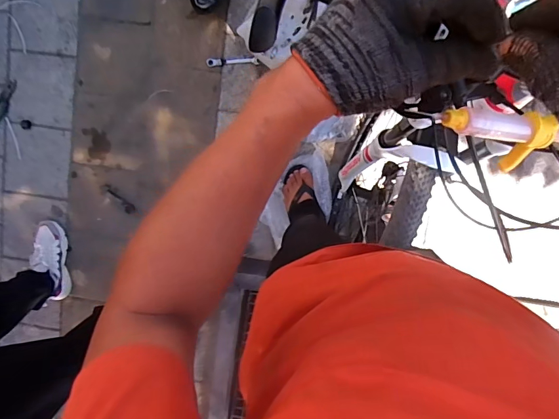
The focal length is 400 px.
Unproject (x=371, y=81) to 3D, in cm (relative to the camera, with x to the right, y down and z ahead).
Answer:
(6.1, -8.7, 26.5)

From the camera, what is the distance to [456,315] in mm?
323

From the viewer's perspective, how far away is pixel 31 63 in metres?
1.336

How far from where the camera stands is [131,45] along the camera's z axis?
1.283 m

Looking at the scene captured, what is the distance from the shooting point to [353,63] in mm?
257

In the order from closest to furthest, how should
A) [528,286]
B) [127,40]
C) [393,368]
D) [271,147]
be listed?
[393,368]
[271,147]
[127,40]
[528,286]

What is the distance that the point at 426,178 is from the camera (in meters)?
0.689

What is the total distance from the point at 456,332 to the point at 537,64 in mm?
185

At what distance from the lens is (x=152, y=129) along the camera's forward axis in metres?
1.331

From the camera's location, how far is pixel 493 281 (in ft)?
4.802

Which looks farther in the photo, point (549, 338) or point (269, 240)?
point (269, 240)

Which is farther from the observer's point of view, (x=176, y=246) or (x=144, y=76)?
(x=144, y=76)

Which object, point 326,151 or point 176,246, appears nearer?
point 176,246

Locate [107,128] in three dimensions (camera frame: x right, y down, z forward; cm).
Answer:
(-59.3, -28.0, 133.2)

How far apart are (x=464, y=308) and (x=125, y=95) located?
4.178 feet

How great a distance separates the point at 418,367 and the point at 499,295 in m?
0.175

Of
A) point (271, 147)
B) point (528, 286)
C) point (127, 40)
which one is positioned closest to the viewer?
point (271, 147)

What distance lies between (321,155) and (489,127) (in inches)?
38.36

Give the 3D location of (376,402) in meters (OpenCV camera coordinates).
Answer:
(0.053, 0.106, 0.226)

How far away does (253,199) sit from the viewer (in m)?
0.315

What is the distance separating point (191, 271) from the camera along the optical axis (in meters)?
0.310

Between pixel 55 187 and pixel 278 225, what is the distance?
843mm

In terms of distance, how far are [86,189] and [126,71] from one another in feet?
1.435
